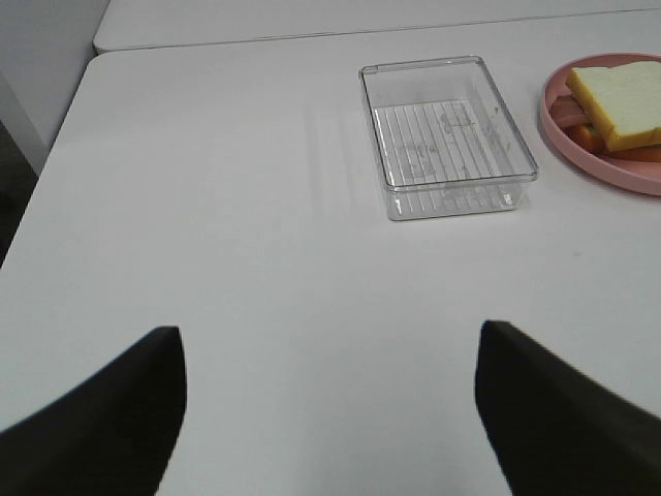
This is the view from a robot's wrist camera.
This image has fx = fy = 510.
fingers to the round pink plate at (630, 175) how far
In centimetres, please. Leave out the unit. 45
